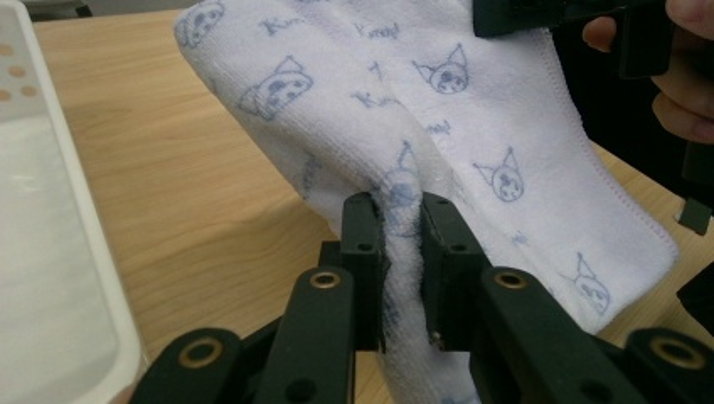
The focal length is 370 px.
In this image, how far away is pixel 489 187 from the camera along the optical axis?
17.0cm

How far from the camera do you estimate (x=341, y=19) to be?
16.9 centimetres

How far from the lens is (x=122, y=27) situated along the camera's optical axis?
397mm

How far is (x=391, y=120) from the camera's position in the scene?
0.12 metres

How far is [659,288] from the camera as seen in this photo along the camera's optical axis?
0.26m

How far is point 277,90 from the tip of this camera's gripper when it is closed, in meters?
0.06

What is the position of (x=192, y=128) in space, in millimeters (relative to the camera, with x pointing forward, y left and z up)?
(304, 137, 61)

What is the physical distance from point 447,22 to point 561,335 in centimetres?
17.3

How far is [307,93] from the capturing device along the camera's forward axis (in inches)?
4.64

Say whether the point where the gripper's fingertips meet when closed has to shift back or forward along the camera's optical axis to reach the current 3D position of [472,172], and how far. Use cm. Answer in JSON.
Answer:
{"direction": "forward", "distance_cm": 5.7}

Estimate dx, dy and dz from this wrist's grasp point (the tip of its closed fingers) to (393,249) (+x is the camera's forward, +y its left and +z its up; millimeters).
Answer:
(-17, 0, -5)

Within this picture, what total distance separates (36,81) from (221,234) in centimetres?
18.8

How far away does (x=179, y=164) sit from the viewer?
0.903ft

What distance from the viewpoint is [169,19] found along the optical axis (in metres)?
0.43

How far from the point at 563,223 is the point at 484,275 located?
0.422 ft

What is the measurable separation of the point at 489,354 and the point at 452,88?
0.14m

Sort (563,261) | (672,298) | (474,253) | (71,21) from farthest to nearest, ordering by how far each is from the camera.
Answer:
(71,21)
(672,298)
(563,261)
(474,253)

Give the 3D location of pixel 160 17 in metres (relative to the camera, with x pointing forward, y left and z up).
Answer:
(0.426, 0.231, 0.217)

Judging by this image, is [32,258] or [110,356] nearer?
[110,356]

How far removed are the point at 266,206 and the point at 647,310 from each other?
269 millimetres

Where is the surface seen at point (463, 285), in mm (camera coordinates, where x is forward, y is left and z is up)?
(78, -23, -18)

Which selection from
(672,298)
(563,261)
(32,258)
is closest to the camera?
(563,261)

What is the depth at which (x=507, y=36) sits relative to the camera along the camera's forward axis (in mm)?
186

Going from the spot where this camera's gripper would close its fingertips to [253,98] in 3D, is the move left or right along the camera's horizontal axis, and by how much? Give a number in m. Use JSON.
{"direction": "left", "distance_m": 0.044}

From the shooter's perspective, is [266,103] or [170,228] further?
[170,228]

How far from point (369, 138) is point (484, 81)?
0.345 feet
